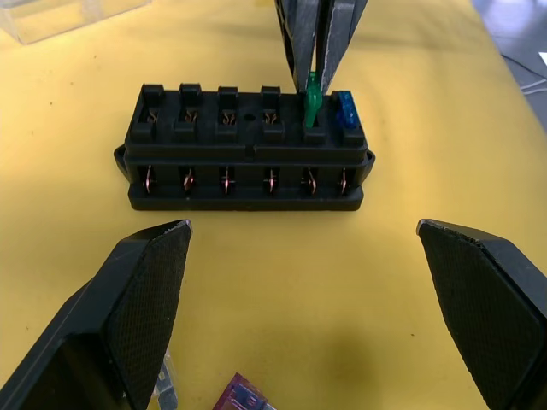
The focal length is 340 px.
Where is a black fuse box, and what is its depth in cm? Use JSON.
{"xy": [225, 149], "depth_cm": 12.3}
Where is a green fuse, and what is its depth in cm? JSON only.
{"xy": [314, 97], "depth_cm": 12.5}
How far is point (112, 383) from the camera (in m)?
0.061
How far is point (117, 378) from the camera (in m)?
0.060
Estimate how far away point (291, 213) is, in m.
0.142
